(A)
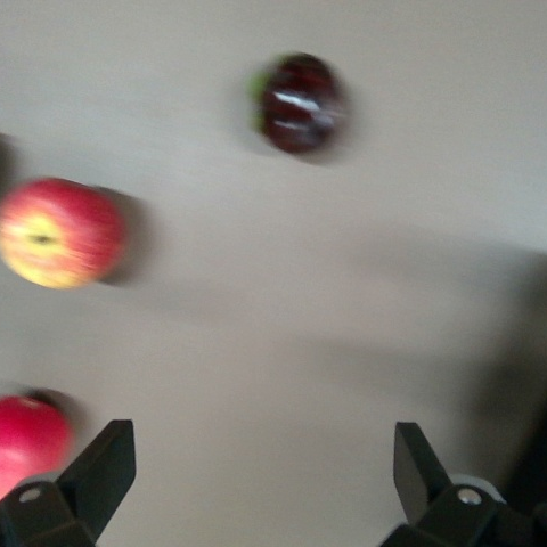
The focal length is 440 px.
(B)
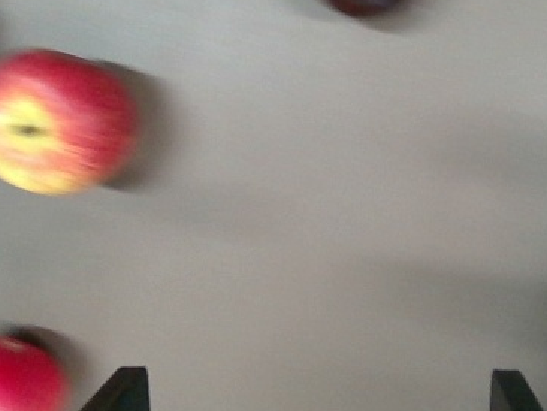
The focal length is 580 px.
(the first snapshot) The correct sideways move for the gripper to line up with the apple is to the left.
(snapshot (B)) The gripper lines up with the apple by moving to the left.
